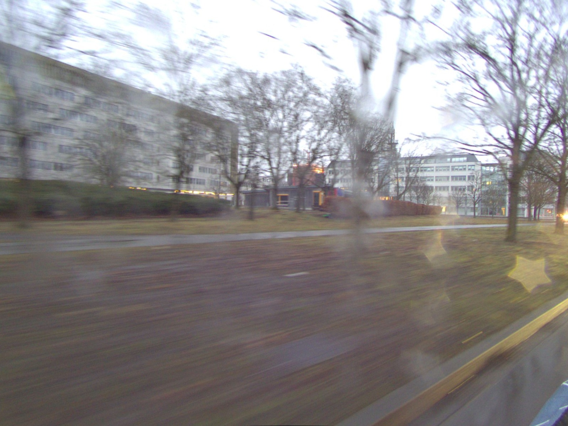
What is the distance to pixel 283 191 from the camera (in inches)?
2684

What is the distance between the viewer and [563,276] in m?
7.06

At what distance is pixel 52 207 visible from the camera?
2018 cm

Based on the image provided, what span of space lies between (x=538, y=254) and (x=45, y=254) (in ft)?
42.8

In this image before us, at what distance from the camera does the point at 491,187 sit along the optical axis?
70.8 meters

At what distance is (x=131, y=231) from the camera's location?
43.3ft

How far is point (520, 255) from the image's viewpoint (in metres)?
9.71

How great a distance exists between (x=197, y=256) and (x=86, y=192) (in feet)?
59.7

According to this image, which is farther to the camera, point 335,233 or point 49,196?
point 49,196

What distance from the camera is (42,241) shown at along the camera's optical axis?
9687mm

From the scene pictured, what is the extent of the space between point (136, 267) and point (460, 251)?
350 inches

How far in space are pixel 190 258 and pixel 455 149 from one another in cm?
1465

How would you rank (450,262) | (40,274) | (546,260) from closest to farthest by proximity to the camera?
(40,274)
(450,262)
(546,260)

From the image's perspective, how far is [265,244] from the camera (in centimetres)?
1067

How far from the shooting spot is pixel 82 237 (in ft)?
37.6

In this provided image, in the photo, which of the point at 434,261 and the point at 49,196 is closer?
the point at 434,261

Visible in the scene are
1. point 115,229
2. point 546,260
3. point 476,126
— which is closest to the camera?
point 546,260

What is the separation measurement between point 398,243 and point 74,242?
986 centimetres

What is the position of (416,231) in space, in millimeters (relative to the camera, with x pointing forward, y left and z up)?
(17818, -6768, -899)

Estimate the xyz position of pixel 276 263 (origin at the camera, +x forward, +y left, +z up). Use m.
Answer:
(7.61, 0.17, -1.05)

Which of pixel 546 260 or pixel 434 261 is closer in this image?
pixel 434 261

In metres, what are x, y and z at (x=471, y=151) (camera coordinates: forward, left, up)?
(17.48, -9.42, 2.98)

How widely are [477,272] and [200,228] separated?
450 inches
